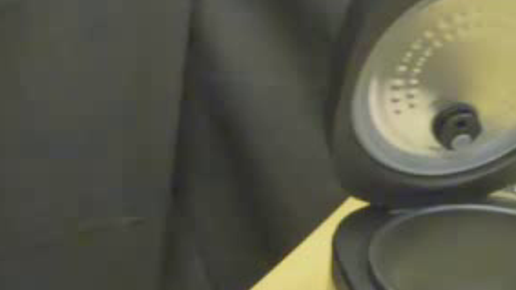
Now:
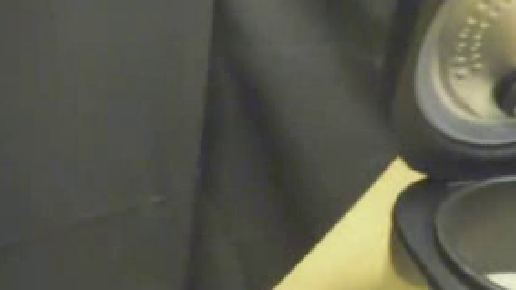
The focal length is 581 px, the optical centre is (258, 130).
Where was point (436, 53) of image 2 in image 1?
[373, 90]
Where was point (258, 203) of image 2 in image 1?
[228, 223]
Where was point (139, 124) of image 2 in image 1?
[113, 147]
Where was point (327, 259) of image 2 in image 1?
[283, 280]
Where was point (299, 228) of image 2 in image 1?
[266, 248]
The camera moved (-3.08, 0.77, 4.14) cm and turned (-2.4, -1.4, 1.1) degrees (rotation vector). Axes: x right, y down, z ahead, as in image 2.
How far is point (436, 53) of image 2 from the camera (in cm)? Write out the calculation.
In image 1: (373, 90)
Lens distortion: too large to triangulate
Depth by eye ≈ 44.2 cm
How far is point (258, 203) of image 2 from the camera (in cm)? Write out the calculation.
In image 1: (228, 223)
Lens distortion: too large to triangulate
Depth by eye ≈ 121.5 cm
